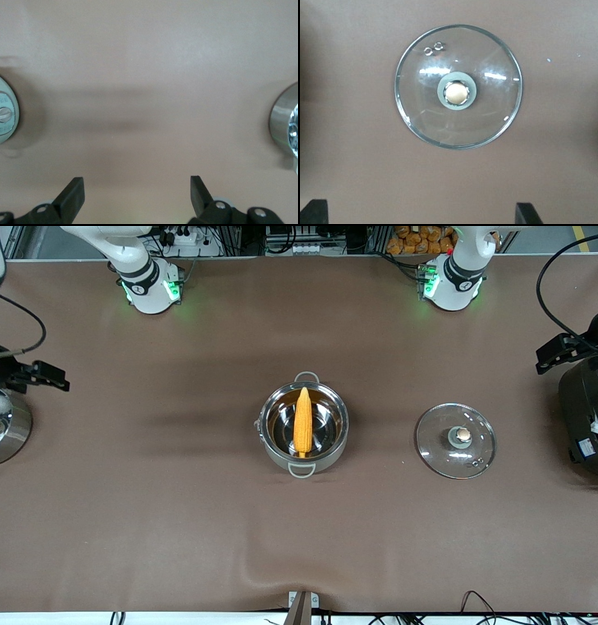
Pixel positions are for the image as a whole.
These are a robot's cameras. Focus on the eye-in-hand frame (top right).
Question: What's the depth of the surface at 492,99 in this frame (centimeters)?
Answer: 60.8 cm

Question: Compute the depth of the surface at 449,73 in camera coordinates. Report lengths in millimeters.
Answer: 571 mm

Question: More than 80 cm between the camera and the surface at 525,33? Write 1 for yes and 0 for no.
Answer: 0

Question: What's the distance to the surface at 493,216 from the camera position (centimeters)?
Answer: 65.8 cm

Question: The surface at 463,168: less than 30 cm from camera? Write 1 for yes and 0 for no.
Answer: 0

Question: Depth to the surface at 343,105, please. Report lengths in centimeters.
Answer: 61.7 cm

